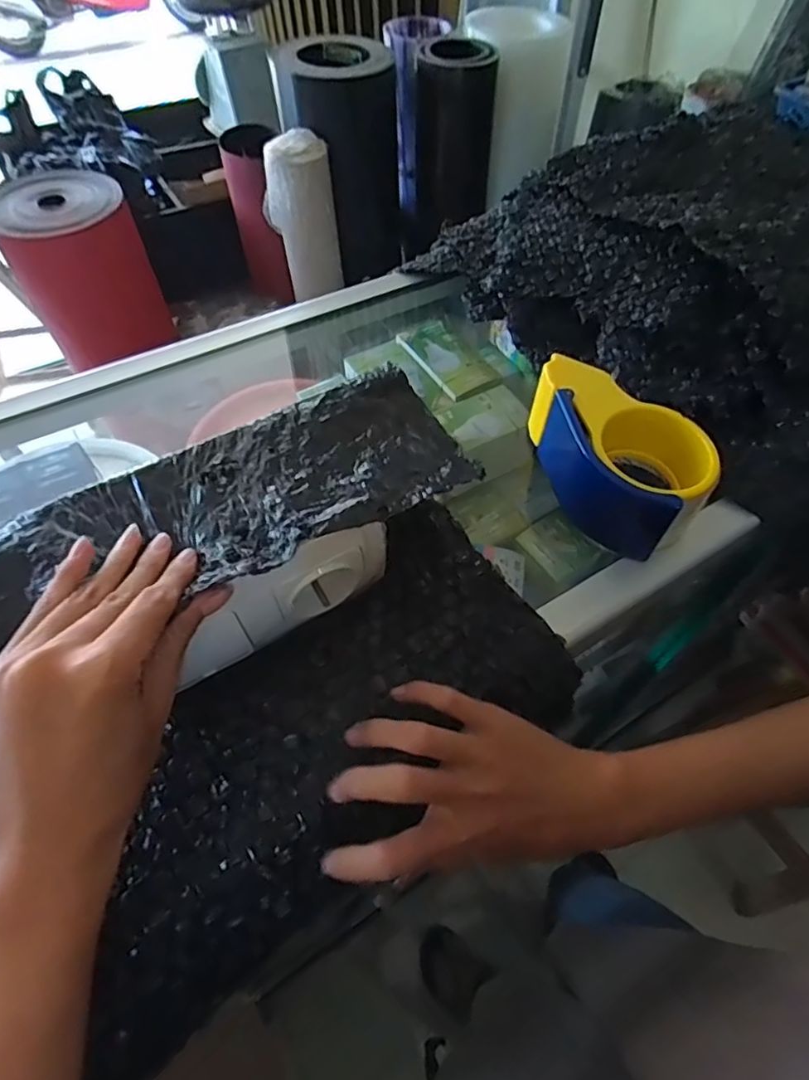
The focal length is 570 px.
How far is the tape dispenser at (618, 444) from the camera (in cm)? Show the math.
Edge pixels: (533, 397), (712, 496)
True size: about 13.8 cm
Size in pixels = sqrt((712 - 533)^2 + (496 - 397)^2) = 205 px
Distance from the camera = focal length * true size / size in pixels = 570 * 13.8 / 205 = 38.4 cm
